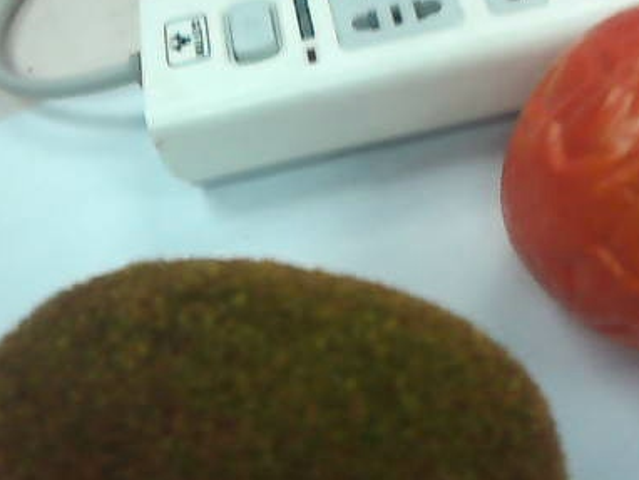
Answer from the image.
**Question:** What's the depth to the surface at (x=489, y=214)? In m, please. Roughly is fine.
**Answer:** From the lens, the surface at (x=489, y=214) is about 0.21 meters away.

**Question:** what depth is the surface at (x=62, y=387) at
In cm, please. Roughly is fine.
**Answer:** From the viewpoint of this photo, the surface at (x=62, y=387) is 7 centimeters away.

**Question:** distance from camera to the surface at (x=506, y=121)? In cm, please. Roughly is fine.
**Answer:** Looking through the camera, the surface at (x=506, y=121) is about 23 centimeters away.

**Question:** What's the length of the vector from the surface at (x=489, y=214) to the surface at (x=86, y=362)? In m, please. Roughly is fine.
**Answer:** Between the surface at (x=489, y=214) and the surface at (x=86, y=362), the distance is 0.16 meters.

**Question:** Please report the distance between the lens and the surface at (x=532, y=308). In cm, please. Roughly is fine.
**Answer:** The surface at (x=532, y=308) appears at a camera distance of 20 centimeters.

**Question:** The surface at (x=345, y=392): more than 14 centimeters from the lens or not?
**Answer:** No.

